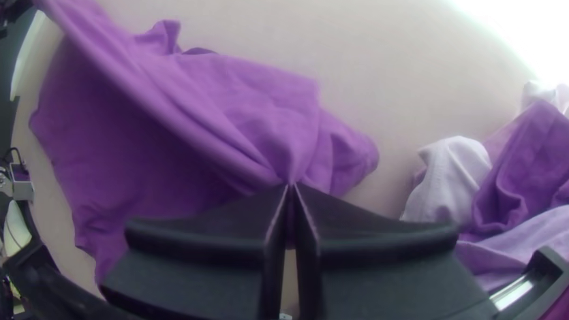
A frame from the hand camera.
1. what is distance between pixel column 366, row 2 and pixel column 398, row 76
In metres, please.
The distance is about 0.082 metres.
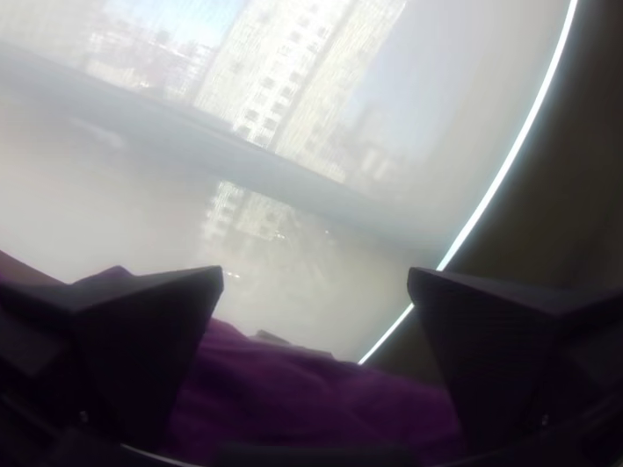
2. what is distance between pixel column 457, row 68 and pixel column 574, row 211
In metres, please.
The distance is about 0.370 metres.
